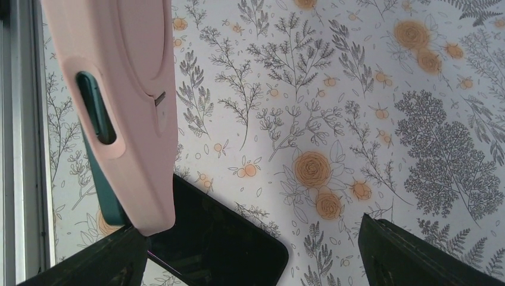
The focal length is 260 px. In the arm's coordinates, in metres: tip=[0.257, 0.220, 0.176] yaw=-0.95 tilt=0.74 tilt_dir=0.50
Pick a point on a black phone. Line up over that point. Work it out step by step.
Black phone: at (214, 250)
Going straight down, the gripper lands at: (243, 227)
Error right in the picture: about -0.027 m
Error up in the picture: about -0.022 m
Picture right, in the arm's axes = (cos(yaw), sin(yaw)) = (cos(-0.95), sin(-0.95)) = (0.582, -0.813)
Picture up, in the arm's axes = (-sin(yaw), cos(yaw)) = (0.813, 0.582)
Move = error right * picture right + error up * picture up = -0.027 * (0.582, -0.813) + (-0.022) * (0.813, 0.582) = (-0.034, 0.009) m
New position = tip + move = (0.257, 0.220) + (-0.034, 0.009) = (0.223, 0.229) m
Distance to move = sqrt((-0.034)^2 + 0.009^2) = 0.035 m
Lined up before the move (within 0.02 m)? 0.035 >= 0.02, so no
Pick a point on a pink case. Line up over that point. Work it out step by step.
Pink case: at (111, 34)
Going straight down, the gripper lands at: (243, 227)
Error right in the picture: about -0.042 m
Error up in the picture: about 0.051 m
Picture right, in the arm's axes = (cos(yaw), sin(yaw)) = (cos(-0.95), sin(-0.95)) = (0.582, -0.813)
Picture up, in the arm's axes = (-sin(yaw), cos(yaw)) = (0.813, 0.582)
Move = error right * picture right + error up * picture up = -0.042 * (0.582, -0.813) + 0.051 * (0.813, 0.582) = (0.017, 0.064) m
New position = tip + move = (0.257, 0.220) + (0.017, 0.064) = (0.274, 0.284) m
Distance to move = sqrt(0.017^2 + 0.064^2) = 0.066 m
Lined up before the move (within 0.02 m)? 0.066 >= 0.02, so no
